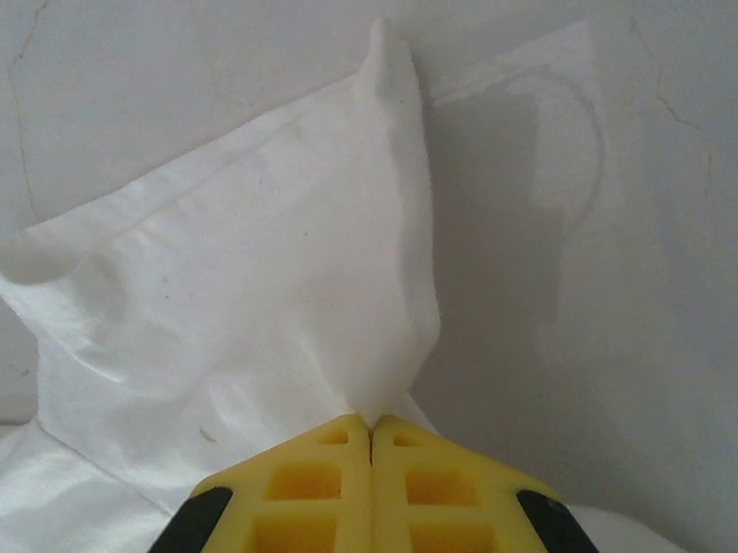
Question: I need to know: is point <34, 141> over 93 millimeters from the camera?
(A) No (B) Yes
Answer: B

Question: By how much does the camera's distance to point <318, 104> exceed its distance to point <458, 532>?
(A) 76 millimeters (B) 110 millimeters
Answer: A

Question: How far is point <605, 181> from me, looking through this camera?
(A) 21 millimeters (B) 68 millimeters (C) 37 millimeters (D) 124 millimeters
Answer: D

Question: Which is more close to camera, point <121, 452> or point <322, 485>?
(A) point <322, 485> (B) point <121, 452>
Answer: A

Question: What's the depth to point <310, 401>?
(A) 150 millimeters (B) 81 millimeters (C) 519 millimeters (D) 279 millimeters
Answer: A

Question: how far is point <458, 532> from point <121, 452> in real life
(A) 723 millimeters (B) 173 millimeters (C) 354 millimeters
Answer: B

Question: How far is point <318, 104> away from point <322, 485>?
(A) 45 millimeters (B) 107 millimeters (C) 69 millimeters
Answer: B

